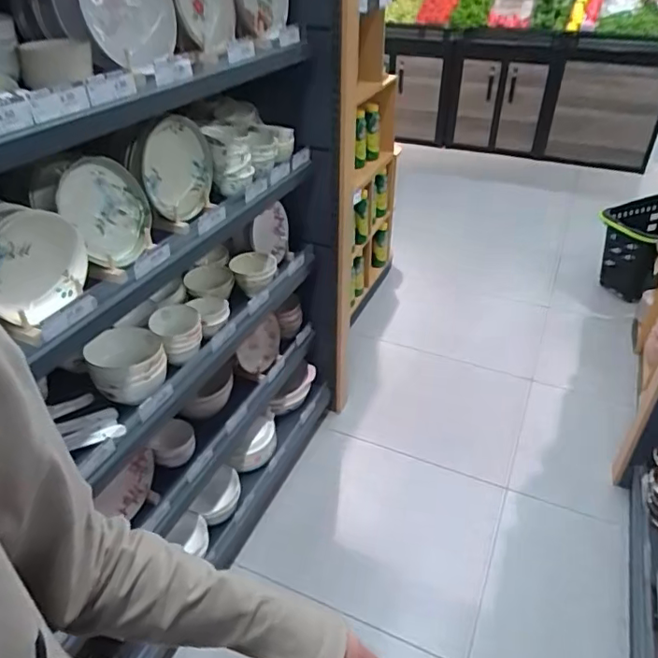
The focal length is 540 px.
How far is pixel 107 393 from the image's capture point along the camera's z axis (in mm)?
1097

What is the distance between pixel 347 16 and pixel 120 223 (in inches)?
33.45

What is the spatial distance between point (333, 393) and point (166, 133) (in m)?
1.24

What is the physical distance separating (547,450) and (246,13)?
1.73 m

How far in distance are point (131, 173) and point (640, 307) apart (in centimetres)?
230.0

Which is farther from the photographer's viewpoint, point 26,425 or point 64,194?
point 64,194

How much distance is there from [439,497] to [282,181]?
1226mm

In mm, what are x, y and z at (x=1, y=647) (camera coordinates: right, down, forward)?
(-152, 148, 249)

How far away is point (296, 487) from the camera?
1896mm

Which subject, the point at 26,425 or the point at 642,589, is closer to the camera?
the point at 26,425

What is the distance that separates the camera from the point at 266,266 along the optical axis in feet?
4.77

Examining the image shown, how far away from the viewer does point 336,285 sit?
6.180 feet

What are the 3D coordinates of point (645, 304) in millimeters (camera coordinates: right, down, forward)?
(1426, -112, 2415)

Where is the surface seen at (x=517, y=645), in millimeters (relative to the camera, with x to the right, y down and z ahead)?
(500, 840, 1423)

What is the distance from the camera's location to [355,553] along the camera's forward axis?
1.73 meters

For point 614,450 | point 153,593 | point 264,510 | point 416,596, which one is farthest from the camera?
point 614,450

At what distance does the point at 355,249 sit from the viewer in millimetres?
2462

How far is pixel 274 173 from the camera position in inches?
55.85

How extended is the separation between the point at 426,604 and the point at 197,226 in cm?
125.2

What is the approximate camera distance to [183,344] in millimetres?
1196

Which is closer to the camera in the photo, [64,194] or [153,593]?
[153,593]

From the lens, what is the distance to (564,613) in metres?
1.49

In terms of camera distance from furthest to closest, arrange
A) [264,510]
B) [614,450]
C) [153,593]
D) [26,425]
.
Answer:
1. [614,450]
2. [264,510]
3. [153,593]
4. [26,425]
